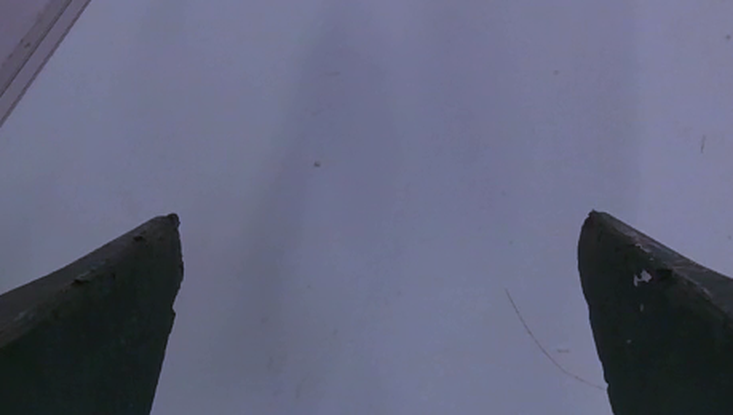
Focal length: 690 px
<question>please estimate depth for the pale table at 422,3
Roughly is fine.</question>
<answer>Approx. 33 cm.</answer>
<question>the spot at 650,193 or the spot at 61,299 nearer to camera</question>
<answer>The spot at 61,299.</answer>
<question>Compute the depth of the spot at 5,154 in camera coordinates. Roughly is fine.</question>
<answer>Approx. 30 cm.</answer>
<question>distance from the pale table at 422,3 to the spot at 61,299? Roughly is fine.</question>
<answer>Approx. 26 cm.</answer>
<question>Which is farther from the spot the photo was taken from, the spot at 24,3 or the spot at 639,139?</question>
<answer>The spot at 24,3.</answer>
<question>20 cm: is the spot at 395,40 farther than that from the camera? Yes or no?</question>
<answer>Yes.</answer>
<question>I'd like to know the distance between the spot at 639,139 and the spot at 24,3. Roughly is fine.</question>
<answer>Approx. 34 cm.</answer>
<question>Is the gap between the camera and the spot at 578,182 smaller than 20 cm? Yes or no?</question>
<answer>No.</answer>
